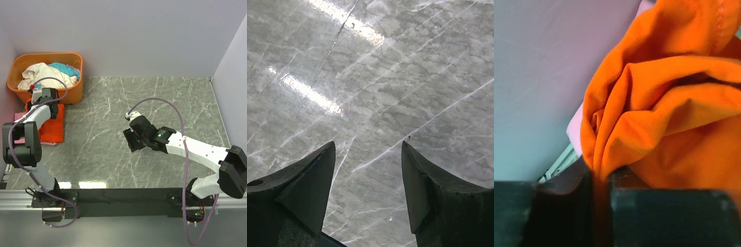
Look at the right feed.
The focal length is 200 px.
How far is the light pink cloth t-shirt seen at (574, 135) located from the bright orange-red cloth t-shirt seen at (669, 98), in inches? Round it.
8
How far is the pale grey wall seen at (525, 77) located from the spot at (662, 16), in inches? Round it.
6
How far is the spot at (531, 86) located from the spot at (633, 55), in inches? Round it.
6
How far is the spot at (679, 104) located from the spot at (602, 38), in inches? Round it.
6
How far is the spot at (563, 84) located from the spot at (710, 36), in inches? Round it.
7
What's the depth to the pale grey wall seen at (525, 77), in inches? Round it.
9
